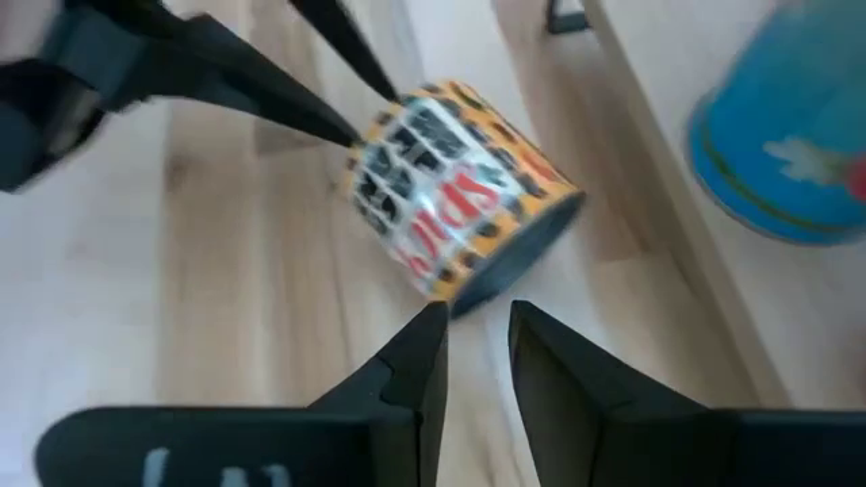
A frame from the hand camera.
If the small blue-topped can at pixel column 777, row 137 and the yellow-patterned can at pixel column 462, row 195 traded places in a tray, with the yellow-patterned can at pixel column 462, row 195 moving to where the small blue-topped can at pixel column 777, row 137 is, which way in the image would the yellow-patterned can at pixel column 462, row 195 move, left or right?
A. left B. right
B. right
Which side of the frame, right or left, would you cut away to lose the small blue-topped can at pixel column 777, row 137 while keeping the yellow-patterned can at pixel column 462, row 195?
A. left B. right
B. right
